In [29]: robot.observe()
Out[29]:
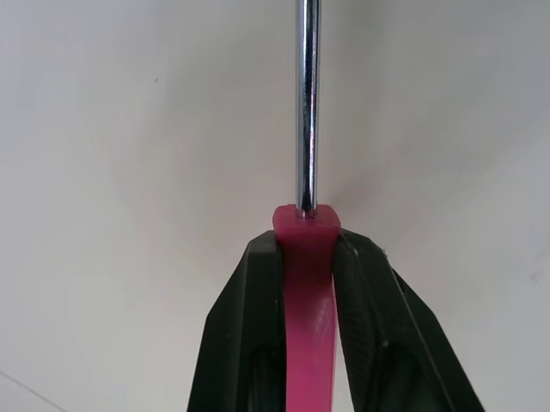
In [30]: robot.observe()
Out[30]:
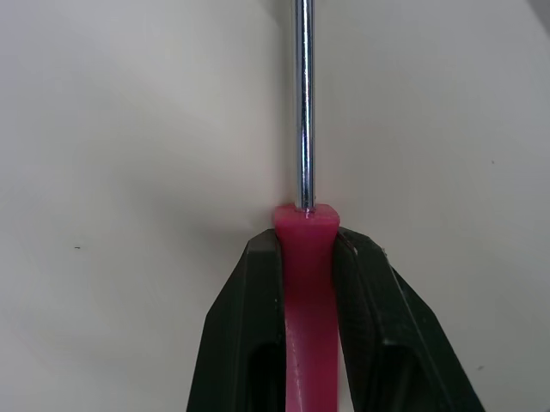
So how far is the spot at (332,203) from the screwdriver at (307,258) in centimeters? 2.0
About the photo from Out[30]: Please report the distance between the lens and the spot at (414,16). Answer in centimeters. 8.9
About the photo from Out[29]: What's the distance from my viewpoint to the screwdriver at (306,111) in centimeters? 8.1
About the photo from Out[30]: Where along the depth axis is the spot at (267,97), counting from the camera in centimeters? 9.1
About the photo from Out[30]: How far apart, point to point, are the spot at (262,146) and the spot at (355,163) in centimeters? 2.7
